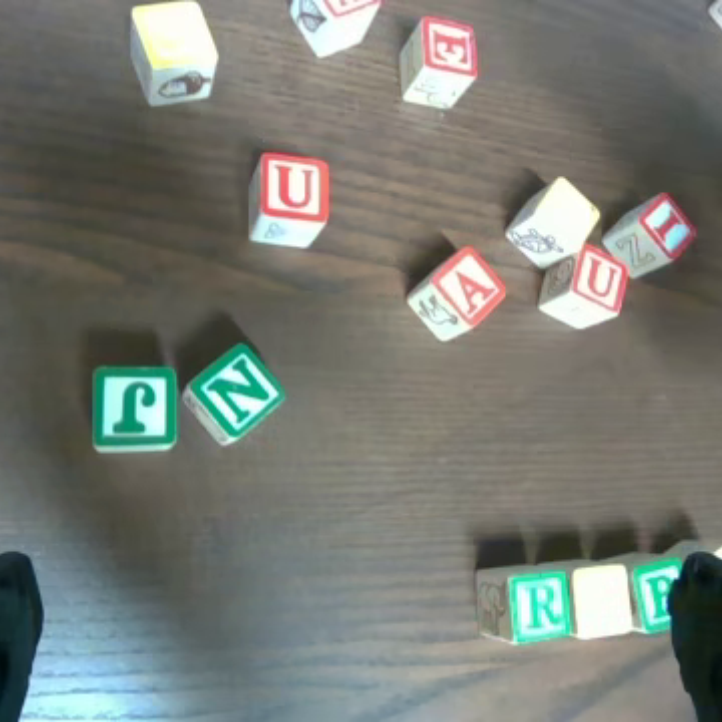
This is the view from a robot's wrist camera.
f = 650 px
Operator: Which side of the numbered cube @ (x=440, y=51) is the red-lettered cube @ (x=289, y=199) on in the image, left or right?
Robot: left
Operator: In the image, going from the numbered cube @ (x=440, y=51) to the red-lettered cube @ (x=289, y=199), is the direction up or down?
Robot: down
